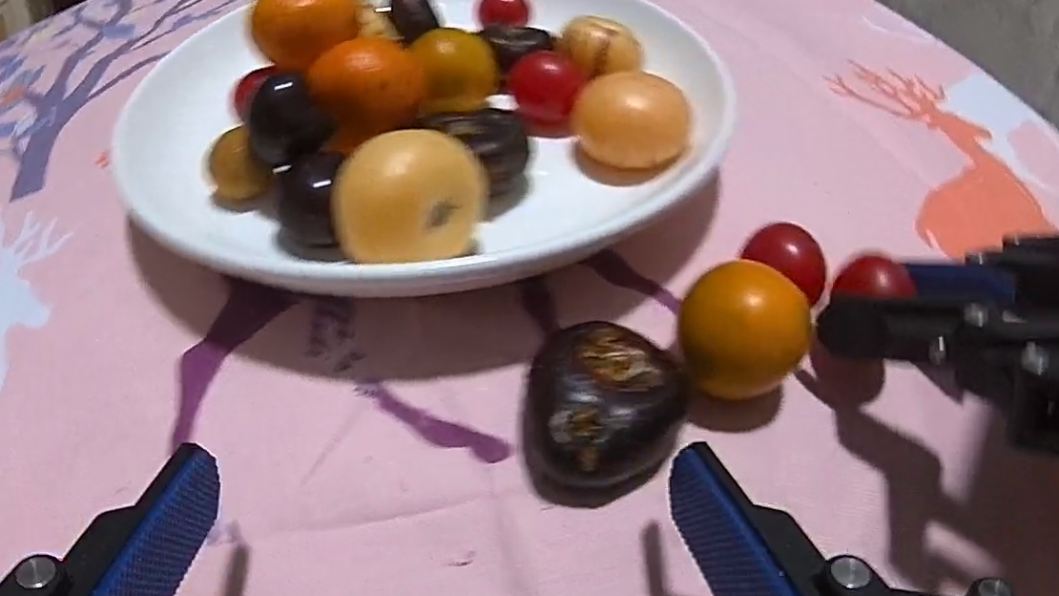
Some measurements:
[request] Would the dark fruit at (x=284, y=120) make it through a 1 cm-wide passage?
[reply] No.
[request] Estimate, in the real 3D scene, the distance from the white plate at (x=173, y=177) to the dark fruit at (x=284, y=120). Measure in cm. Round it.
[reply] 6 cm.
